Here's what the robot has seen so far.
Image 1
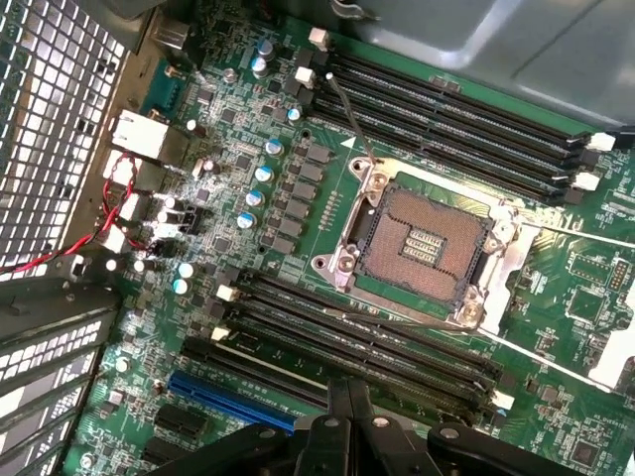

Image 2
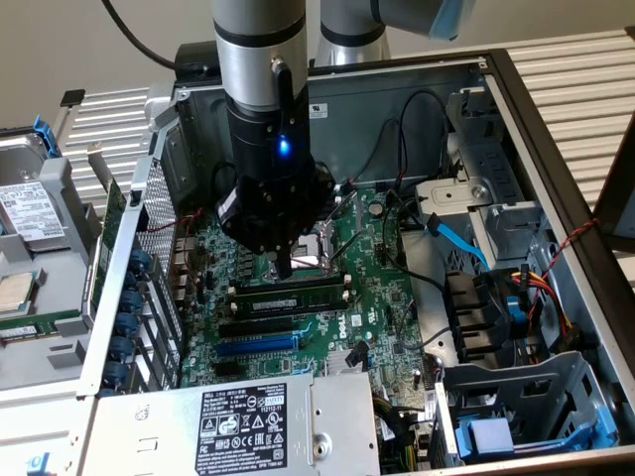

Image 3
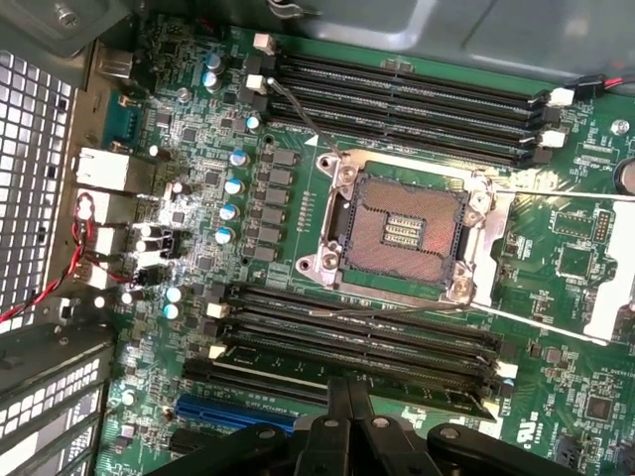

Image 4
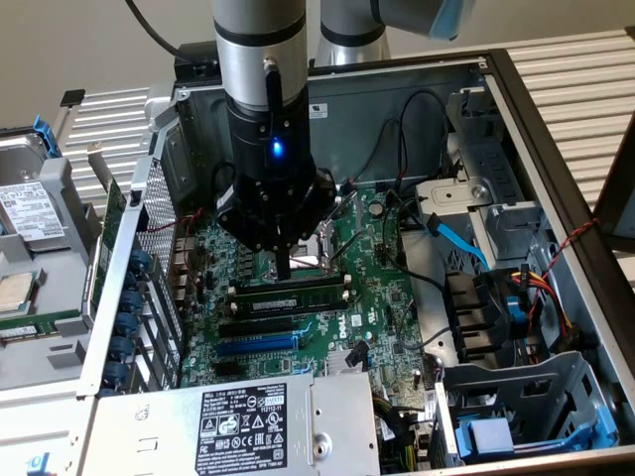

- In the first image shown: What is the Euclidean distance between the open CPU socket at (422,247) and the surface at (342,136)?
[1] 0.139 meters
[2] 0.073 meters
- [2] 0.073 meters
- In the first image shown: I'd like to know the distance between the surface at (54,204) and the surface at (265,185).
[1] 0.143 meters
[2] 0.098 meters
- [2] 0.098 meters
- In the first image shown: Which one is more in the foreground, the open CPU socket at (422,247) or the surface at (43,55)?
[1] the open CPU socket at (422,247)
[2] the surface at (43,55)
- [2] the surface at (43,55)
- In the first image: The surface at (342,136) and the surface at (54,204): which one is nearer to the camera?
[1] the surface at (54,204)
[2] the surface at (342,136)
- [1] the surface at (54,204)
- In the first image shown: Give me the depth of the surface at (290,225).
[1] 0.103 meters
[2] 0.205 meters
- [2] 0.205 meters
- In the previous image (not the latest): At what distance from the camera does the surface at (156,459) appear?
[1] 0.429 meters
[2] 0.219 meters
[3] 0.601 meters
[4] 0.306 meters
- [2] 0.219 meters
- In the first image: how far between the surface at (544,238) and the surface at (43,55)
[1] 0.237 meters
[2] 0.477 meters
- [1] 0.237 meters
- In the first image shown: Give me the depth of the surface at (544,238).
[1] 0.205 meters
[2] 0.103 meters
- [1] 0.205 meters
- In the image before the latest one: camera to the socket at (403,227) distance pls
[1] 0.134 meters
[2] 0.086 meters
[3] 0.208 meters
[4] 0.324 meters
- [3] 0.208 meters
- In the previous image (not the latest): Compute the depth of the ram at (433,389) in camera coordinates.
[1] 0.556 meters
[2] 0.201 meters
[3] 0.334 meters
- [2] 0.201 meters
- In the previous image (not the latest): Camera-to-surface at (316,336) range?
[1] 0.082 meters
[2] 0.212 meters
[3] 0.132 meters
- [2] 0.212 meters
